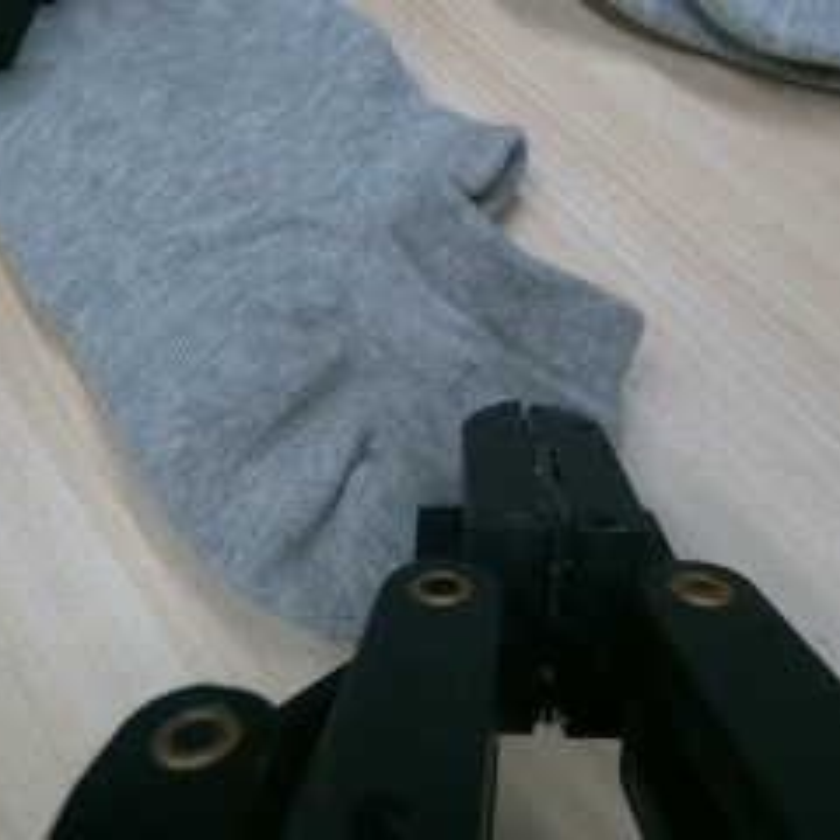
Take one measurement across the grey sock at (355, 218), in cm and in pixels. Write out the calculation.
Physical size ≈ 8.1 cm
Opposite edges: (95, 388), (498, 127)
Apparent size = sqrt((498 - 95)^2 + (388 - 127)^2) = 480 px
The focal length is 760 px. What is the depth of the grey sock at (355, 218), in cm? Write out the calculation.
Distance = focal length * physical size / apparent size = 760 * 8.1 / 480 = 12.8 cm
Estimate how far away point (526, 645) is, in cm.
7.7
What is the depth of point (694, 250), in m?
0.132
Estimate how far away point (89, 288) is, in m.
0.127
